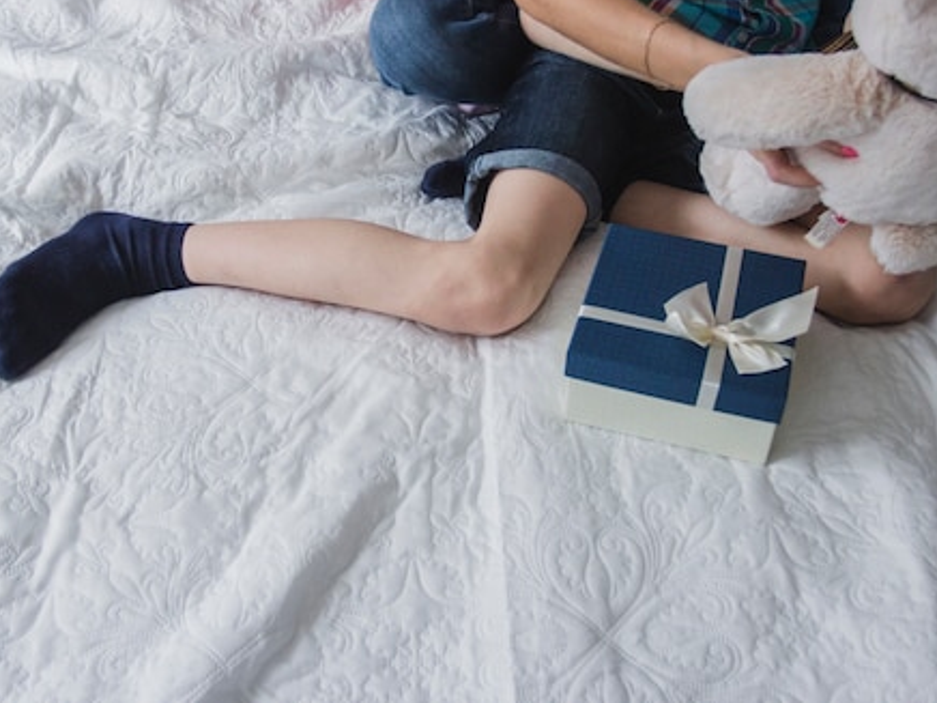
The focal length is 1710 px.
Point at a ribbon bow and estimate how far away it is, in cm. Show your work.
Pixel: (744, 330)
Edges: (665, 319), (800, 334)
Span in the image = sqrt((800 - 665)^2 + (334 - 319)^2) = 136 px
Physical span: about 9.3 cm
Distance = focal length * physical span / span in the image = 1710 * 9.3 / 136 = 116.9 cm
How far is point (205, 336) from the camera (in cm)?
124.1
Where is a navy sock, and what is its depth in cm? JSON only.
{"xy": [76, 284], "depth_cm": 126.3}
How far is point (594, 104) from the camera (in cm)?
134.6
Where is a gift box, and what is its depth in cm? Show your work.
Pixel: (686, 342)
Edges: (572, 338), (791, 347)
Span in the image = sqrt((791 - 572)^2 + (347 - 338)^2) = 219 px
Physical span: about 15.0 cm
Distance = focal length * physical span / span in the image = 1710 * 15.0 / 219 = 117.1 cm
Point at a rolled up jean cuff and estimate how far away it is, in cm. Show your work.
Pixel: (529, 162)
Edges: (469, 175), (598, 185)
Span in the image = sqrt((598 - 469)^2 + (185 - 175)^2) = 129 px
Physical span: about 9.9 cm
Distance = focal length * physical span / span in the image = 1710 * 9.9 / 129 = 131.2 cm
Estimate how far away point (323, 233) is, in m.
1.29
